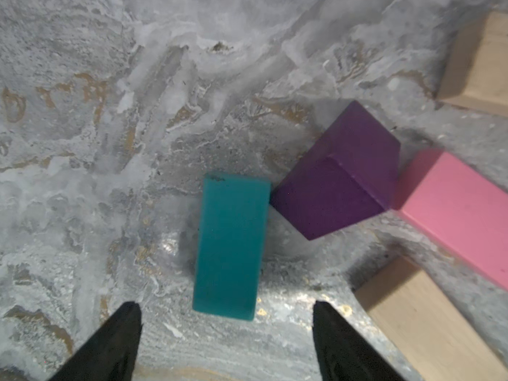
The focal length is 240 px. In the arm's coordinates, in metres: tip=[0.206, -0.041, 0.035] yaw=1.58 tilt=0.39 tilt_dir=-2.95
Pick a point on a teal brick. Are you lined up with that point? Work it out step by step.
Teal brick: at (228, 243)
Going straight down, the gripper lands at: (229, 295)
Gap right in the picture ≈ -0.001 m
Gap up in the picture ≈ 0.022 m
Picture right, in the arm's axes = (cos(yaw), sin(yaw)) = (cos(1.58), sin(1.58)) = (-0.009, 1.000)
Picture up, in the arm's axes = (-sin(yaw), cos(yaw)) = (-1.000, -0.009)
Move = gap right × picture right + gap up × picture up = -0.001 × (-0.009, 1.000) + 0.022 × (-1.000, -0.009) = (-0.022, -0.001) m
New position = tip + move = (0.206, -0.041) + (-0.022, -0.001) = (0.184, -0.042) m
Distance to move = √((-0.022)² + (-0.001)²) = 0.022 m
Lined up (within 0.02 m)? 0.022 ≥ 0.02, so no
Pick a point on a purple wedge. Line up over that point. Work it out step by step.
Purple wedge: at (336, 176)
Going straight down, the gripper lands at: (229, 295)
Gap right in the picture ≈ 0.039 m
Gap up in the picture ≈ 0.051 m
Picture right, in the arm's axes = (cos(yaw), sin(yaw)) = (cos(1.58), sin(1.58)) = (-0.009, 1.000)
Picture up, in the arm's axes = (-sin(yaw), cos(yaw)) = (-1.000, -0.009)
Move = gap right × picture right + gap up × picture up = 0.039 × (-0.009, 1.000) + 0.051 × (-1.000, -0.009) = (-0.051, 0.039) m
New position = tip + move = (0.206, -0.041) + (-0.051, 0.039) = (0.155, -0.002) m
Distance to move = √((-0.051)² + 0.039²) = 0.064 m
Lined up already (within 0.02 m)? 0.064 ≥ 0.02, so no
